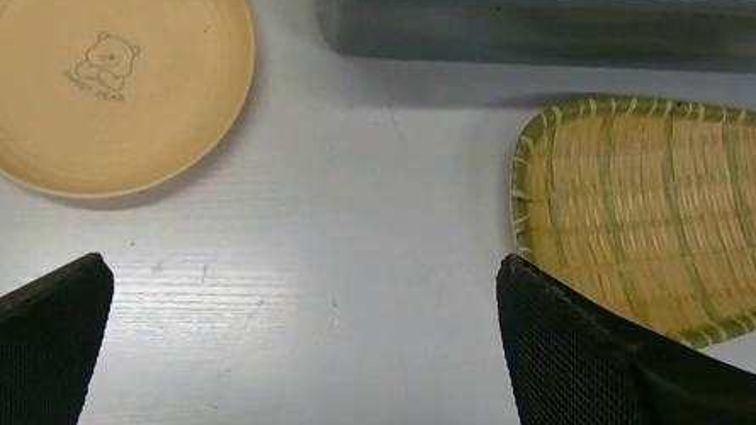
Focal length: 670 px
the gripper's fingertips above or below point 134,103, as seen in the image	below
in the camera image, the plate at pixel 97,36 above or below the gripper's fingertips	above
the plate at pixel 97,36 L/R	left
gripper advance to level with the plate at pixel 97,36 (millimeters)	272
